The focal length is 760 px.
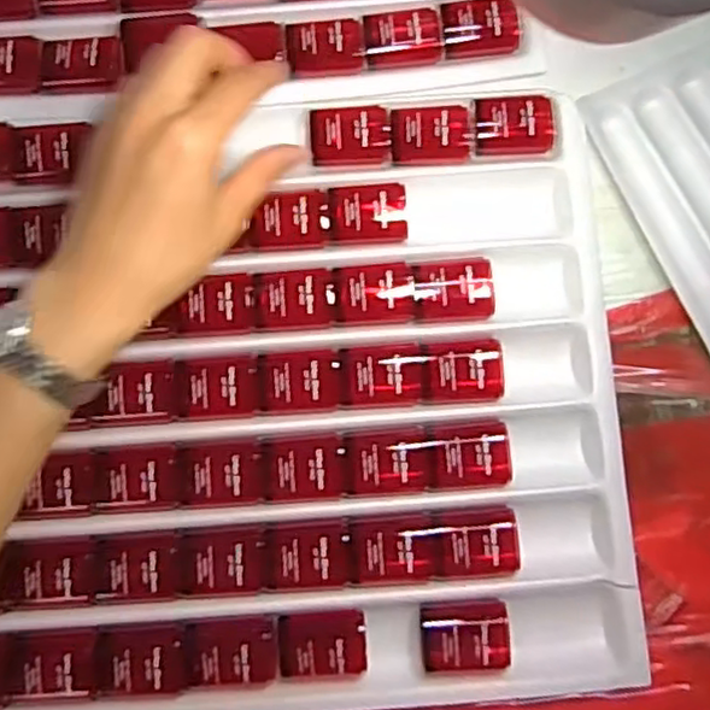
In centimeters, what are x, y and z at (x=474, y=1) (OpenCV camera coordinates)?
(6.3, -19.1, 38.2)

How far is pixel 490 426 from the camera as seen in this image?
390mm

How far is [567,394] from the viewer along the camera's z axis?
0.394m

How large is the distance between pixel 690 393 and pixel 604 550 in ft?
0.311

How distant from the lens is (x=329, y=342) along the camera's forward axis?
386 mm

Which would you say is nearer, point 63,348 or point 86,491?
point 63,348

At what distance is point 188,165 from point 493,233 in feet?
0.568

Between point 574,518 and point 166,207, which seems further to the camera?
point 574,518

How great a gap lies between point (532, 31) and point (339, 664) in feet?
1.090

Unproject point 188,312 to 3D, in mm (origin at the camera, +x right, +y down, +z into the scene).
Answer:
(-84, -25, 380)

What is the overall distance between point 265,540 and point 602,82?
0.297m

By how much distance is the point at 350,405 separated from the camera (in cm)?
38.2

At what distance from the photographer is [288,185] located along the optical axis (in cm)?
38.4

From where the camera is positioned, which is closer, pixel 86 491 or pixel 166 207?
pixel 166 207

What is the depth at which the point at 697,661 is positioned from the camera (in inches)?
15.87

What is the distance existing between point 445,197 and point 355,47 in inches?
3.69

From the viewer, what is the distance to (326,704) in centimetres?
39.4

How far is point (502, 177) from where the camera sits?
0.397 m

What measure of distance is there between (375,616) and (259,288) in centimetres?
17.0

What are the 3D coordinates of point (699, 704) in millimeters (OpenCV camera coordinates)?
(168, 165, 404)

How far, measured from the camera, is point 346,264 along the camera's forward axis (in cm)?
38.8
